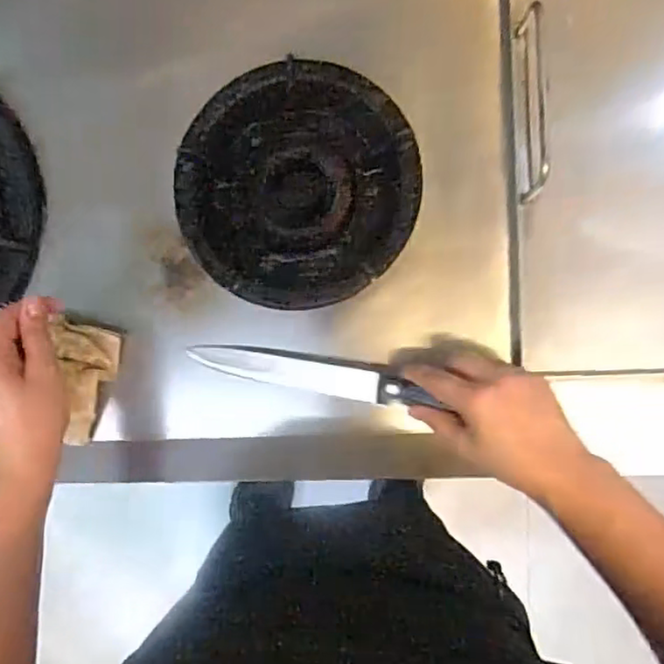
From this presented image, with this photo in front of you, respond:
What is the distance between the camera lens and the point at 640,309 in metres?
0.594

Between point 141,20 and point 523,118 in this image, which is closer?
point 523,118

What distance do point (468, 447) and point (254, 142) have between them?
319 mm

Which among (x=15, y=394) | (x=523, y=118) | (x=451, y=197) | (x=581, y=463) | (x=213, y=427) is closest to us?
(x=15, y=394)

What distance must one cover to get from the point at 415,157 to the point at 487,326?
0.522 ft

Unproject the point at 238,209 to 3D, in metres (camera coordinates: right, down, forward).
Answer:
(-0.085, -0.108, 0.585)

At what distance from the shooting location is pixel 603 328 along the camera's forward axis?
0.595m

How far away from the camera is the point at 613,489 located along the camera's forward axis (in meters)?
0.449

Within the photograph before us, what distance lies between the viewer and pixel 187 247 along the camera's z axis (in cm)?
57.5

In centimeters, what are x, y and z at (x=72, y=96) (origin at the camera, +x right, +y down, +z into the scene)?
(-27.8, -24.8, 68.8)

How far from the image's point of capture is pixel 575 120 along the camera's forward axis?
602mm

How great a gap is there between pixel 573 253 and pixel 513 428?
212mm

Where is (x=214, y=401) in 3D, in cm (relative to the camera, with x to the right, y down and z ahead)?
(-13.9, 8.3, 74.5)

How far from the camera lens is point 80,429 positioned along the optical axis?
1.810 ft

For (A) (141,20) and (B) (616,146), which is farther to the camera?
(A) (141,20)

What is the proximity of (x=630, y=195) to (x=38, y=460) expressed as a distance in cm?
52.8

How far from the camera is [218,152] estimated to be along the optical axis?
0.578 m

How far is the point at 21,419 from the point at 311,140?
0.340 m

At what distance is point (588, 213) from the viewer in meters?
0.602

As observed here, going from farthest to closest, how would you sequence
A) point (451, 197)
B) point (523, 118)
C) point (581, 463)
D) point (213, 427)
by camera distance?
1. point (213, 427)
2. point (451, 197)
3. point (523, 118)
4. point (581, 463)

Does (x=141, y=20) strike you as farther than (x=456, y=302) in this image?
Yes

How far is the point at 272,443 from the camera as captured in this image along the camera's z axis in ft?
2.545

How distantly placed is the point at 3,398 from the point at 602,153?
1.720 ft
